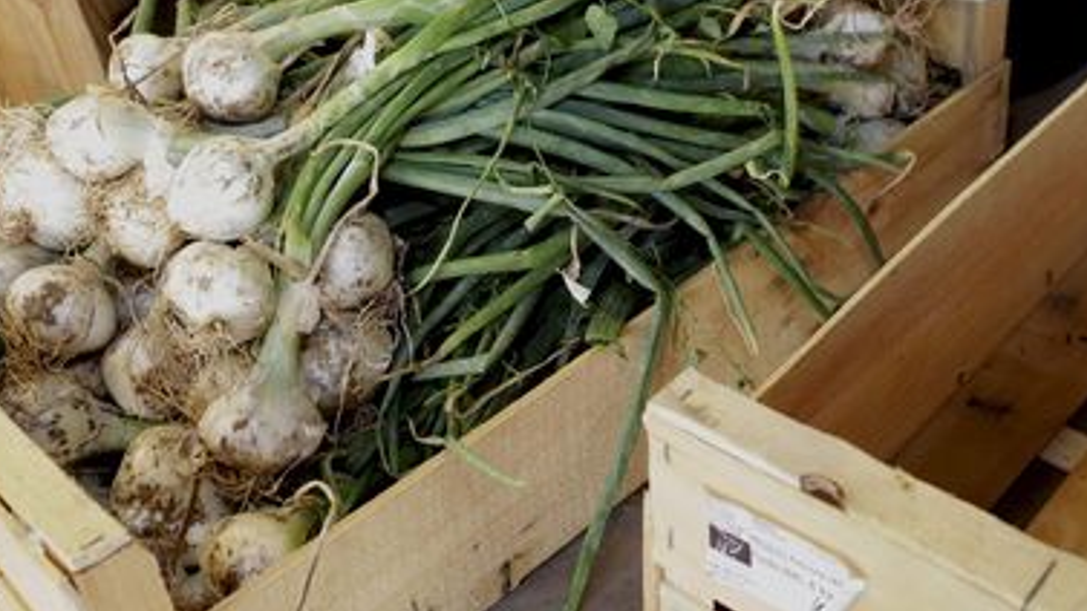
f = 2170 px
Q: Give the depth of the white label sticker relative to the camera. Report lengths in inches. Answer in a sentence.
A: I'd say 34.0 inches.
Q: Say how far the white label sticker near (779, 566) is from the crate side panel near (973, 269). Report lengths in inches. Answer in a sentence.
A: I'd say 10.8 inches.
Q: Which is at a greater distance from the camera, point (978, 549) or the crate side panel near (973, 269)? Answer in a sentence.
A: It would be the crate side panel near (973, 269).
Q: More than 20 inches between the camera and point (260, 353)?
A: Yep.
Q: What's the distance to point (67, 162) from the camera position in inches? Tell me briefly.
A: 39.9 inches from the camera.
